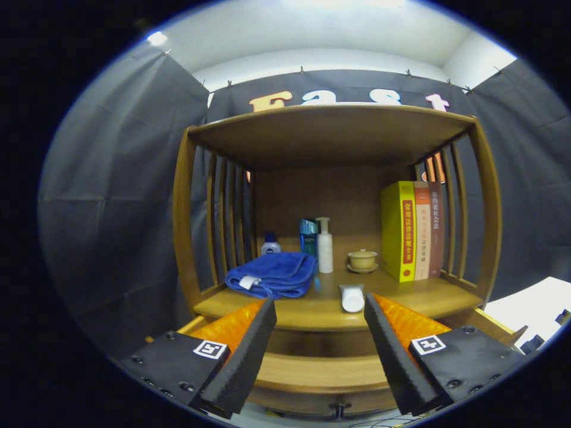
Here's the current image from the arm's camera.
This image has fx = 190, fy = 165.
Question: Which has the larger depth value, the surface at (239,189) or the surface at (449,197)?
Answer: surface at (239,189)

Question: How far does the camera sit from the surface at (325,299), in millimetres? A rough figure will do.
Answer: 360

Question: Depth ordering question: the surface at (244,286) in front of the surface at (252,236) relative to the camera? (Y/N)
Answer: Y.

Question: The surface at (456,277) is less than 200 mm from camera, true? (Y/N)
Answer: N.

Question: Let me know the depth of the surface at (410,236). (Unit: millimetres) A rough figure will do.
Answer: 387

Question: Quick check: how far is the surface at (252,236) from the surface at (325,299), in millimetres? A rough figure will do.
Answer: 367

